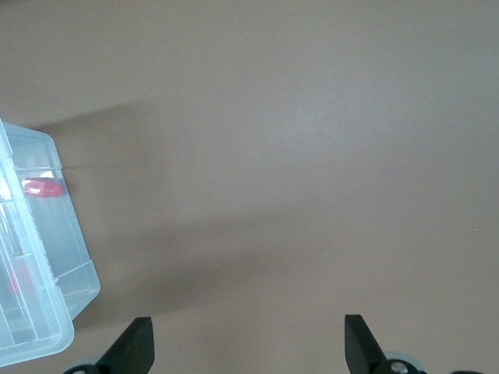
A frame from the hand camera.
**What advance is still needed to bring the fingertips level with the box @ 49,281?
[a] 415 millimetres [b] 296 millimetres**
[b] 296 millimetres

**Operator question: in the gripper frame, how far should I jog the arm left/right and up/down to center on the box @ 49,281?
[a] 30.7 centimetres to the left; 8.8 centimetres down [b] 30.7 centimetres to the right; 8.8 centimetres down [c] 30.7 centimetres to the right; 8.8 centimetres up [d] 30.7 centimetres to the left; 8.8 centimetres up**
[a] 30.7 centimetres to the left; 8.8 centimetres down

